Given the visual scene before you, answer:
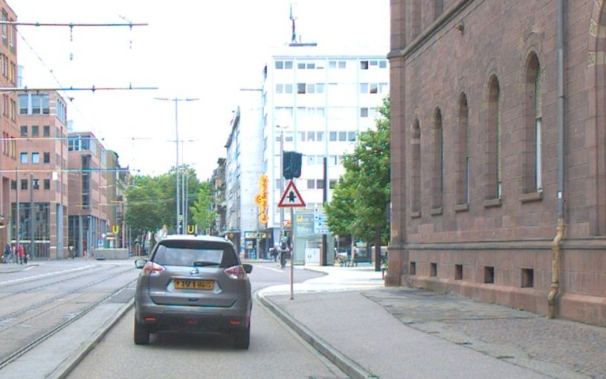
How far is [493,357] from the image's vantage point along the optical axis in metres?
14.7

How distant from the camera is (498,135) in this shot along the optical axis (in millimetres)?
28891

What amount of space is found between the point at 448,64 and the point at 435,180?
3.53m

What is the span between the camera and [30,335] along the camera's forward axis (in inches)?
695

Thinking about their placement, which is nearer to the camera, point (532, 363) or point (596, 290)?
point (532, 363)

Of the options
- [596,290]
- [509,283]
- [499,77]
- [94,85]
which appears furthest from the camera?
[94,85]

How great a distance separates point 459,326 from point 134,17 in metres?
17.3

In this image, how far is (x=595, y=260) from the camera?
21.0 metres

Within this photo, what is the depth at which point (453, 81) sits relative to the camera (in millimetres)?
32648

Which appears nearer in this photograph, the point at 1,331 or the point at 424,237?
the point at 1,331

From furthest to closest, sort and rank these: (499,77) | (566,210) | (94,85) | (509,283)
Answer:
(94,85)
(499,77)
(509,283)
(566,210)

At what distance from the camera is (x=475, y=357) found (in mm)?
14820

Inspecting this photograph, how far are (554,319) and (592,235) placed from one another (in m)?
1.62

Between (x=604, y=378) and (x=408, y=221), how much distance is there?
2698 cm

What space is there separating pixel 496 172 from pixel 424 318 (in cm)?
787

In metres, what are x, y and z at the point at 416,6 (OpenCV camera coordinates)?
(3.54, -5.47, 38.45)

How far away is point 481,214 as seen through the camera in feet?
96.6

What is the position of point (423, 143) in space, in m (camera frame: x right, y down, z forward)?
(3.59, -1.29, 36.51)

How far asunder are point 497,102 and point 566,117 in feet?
20.4

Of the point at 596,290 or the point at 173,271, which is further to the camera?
the point at 596,290

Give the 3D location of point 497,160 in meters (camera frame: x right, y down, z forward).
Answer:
(4.59, -0.64, 28.86)

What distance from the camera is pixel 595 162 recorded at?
2141 centimetres

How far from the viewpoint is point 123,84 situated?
3387 cm
